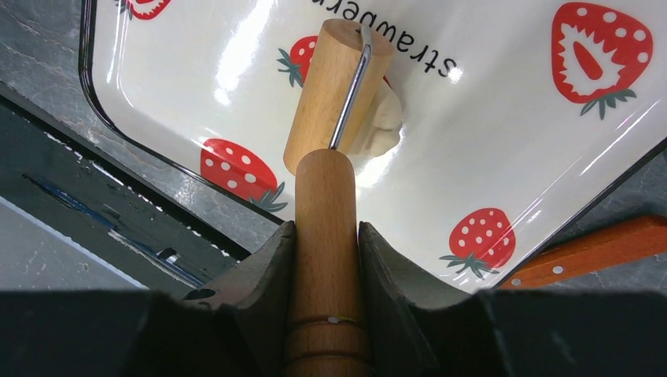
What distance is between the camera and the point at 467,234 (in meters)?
0.261

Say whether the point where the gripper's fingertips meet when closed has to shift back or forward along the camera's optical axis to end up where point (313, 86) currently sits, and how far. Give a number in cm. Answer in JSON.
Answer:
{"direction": "forward", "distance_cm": 3.2}

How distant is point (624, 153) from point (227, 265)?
12.92 inches

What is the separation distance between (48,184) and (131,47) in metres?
0.189

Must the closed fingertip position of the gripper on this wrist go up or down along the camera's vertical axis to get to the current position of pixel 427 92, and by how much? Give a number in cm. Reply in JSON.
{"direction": "up", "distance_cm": 7.9}

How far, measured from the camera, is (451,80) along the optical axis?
210 mm

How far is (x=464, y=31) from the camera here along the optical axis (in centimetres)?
19.6

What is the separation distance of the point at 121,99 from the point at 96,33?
48mm

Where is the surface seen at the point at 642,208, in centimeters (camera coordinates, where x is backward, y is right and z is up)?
(-22.7, 20.9, -1.3)

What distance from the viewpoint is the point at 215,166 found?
10.90 inches

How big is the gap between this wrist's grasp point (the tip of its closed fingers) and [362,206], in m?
0.122

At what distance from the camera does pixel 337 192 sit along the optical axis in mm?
144

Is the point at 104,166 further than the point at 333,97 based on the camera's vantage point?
Yes

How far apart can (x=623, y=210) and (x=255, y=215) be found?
0.276 m

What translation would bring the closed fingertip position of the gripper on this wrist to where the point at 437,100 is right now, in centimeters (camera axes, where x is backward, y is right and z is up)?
(-6.8, 6.9, 7.4)

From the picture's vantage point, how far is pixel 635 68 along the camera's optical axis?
0.187 metres

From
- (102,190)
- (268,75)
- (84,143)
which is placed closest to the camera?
(268,75)

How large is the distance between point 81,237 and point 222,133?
9.03 inches

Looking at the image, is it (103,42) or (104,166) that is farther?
(104,166)

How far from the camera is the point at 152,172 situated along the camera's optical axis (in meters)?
0.302

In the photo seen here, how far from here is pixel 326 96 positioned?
0.586 ft

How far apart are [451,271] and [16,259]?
0.496 m

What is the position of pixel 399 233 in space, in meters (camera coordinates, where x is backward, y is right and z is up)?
(-0.274, 0.055, -0.035)

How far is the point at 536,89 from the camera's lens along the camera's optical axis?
20.3 cm

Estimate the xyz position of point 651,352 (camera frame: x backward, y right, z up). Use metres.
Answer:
(-0.031, 0.029, -0.015)

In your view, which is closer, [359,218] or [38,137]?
[359,218]

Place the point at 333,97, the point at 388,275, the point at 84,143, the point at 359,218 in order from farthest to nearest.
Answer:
the point at 84,143 > the point at 359,218 > the point at 333,97 > the point at 388,275
